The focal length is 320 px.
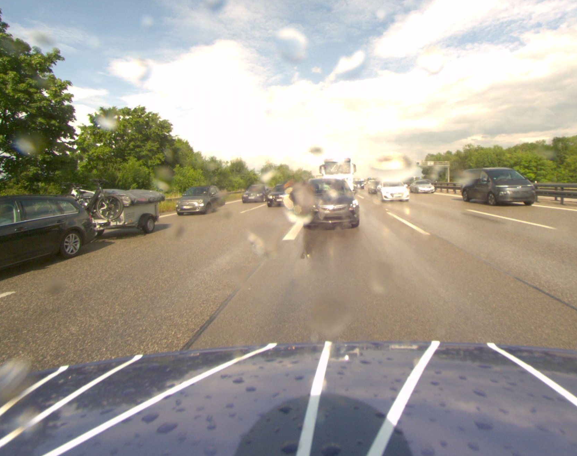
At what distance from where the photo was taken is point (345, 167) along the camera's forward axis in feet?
86.7

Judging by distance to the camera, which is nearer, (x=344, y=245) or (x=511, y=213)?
(x=344, y=245)

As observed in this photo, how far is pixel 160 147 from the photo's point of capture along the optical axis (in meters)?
35.9

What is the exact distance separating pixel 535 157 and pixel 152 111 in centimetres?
7406

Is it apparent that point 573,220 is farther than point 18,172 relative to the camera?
No

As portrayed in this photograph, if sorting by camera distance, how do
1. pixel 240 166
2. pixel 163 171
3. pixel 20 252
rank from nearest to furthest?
1. pixel 20 252
2. pixel 163 171
3. pixel 240 166

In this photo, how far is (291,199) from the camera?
19.5 meters

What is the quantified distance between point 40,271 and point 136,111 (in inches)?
1112

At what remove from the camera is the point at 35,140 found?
1555cm

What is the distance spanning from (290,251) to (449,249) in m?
3.66

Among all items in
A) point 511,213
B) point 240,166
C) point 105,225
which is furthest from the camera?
point 240,166

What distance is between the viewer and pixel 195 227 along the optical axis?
12.9 metres

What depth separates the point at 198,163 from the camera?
43.2 meters

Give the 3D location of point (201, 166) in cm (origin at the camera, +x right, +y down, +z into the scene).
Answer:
(-982, -731, 3777)

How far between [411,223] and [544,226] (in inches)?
157

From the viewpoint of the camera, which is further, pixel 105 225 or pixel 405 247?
pixel 105 225

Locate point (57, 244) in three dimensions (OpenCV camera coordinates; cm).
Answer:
(-467, 27, 732)

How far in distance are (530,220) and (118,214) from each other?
1314 centimetres

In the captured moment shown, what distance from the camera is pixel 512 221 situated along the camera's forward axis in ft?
32.8

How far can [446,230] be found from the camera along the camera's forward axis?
905 centimetres

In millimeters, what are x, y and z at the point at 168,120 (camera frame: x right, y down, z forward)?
(-12366, -11449, 34091)

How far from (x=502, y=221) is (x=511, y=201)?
520 cm

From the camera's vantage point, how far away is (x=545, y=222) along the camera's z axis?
9426 millimetres
